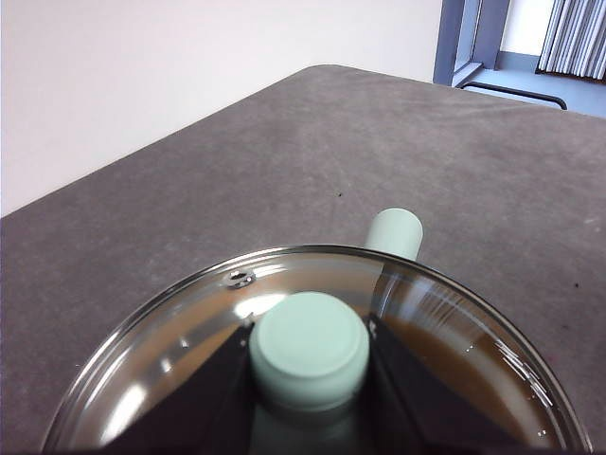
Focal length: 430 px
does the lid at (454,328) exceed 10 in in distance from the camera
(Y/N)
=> N
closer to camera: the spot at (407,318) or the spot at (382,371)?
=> the spot at (382,371)
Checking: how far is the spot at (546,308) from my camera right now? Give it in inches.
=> approximately 14.0 in
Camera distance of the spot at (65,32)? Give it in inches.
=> approximately 18.3 in
